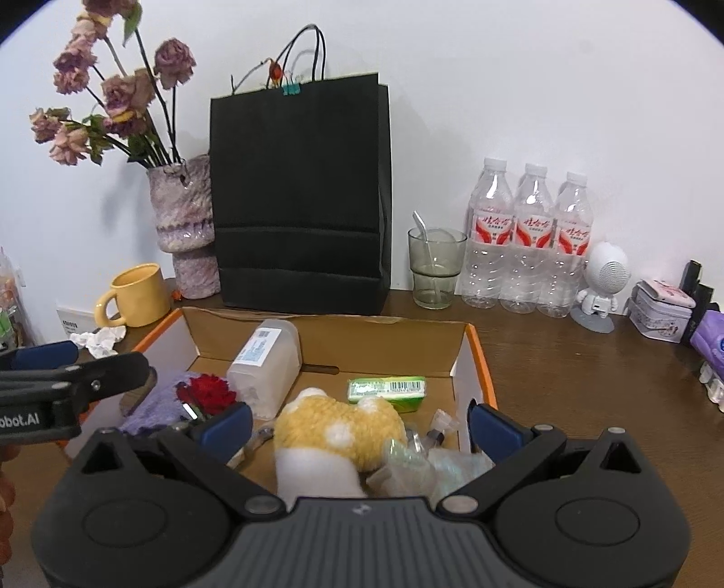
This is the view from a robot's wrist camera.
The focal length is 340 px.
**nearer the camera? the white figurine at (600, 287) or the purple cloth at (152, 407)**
purple cloth

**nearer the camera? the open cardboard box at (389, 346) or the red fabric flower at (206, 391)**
red fabric flower

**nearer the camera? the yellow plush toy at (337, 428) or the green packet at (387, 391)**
yellow plush toy

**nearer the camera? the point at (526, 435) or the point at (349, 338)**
point at (526, 435)

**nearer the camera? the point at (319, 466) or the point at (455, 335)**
point at (319, 466)

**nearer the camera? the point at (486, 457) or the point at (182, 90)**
point at (486, 457)

